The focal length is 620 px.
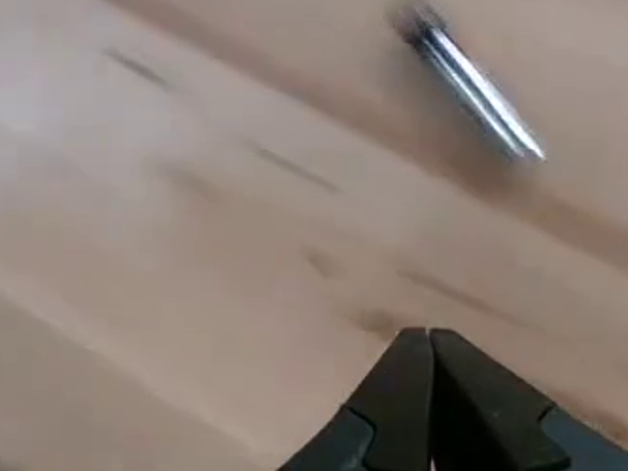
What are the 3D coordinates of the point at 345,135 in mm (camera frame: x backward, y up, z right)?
(-158, 26, 8)

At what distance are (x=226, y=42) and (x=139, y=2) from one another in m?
0.028

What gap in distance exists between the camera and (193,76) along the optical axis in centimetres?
16.9

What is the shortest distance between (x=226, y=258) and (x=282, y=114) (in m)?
0.041

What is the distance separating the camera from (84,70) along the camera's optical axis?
0.178m

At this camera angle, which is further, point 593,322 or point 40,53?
point 40,53

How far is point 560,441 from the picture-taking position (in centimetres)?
6.3

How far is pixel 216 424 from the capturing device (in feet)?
0.552

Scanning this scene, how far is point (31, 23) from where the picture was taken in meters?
0.182

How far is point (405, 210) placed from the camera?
154 millimetres

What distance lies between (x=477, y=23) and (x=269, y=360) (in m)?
0.101

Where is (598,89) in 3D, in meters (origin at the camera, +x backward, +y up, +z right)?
(-0.140, 0.035, 0.068)

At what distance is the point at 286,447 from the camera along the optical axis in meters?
0.163

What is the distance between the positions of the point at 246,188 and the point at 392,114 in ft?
0.141

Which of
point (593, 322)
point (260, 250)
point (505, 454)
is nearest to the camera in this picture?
point (505, 454)

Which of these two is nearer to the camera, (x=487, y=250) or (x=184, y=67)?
(x=487, y=250)

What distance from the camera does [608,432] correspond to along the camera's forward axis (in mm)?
140

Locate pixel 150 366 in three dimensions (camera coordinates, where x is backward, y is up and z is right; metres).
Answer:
(-0.173, -0.036, -0.044)

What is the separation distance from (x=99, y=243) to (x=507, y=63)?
0.391ft

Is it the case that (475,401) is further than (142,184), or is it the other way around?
(142,184)

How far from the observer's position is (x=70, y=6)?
0.179 meters

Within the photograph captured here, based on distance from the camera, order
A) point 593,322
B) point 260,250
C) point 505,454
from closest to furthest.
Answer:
1. point 505,454
2. point 593,322
3. point 260,250

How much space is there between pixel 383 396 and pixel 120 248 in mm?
118
